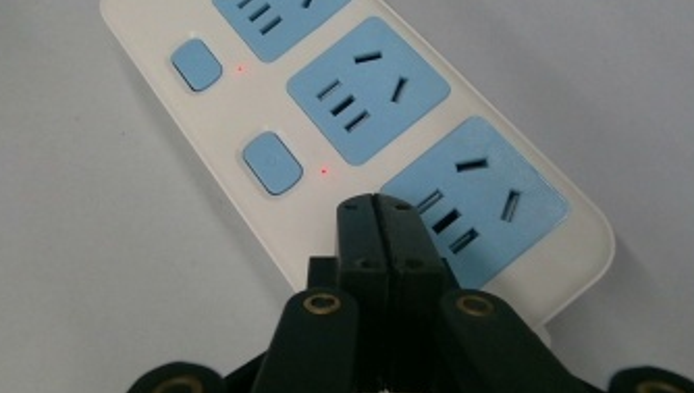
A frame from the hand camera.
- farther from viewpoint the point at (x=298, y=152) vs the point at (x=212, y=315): the point at (x=212, y=315)
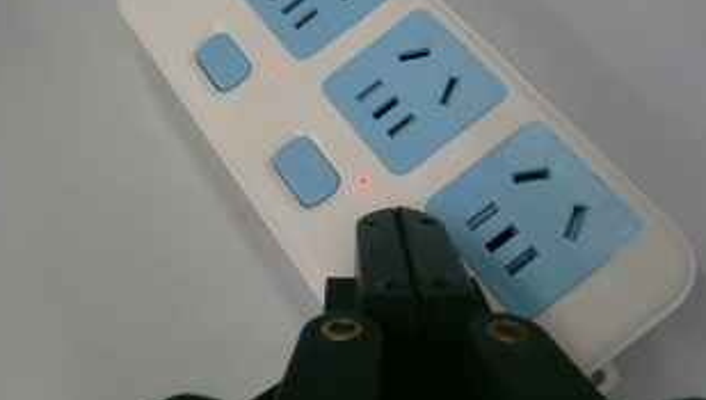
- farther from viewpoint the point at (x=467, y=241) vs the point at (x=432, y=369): the point at (x=467, y=241)
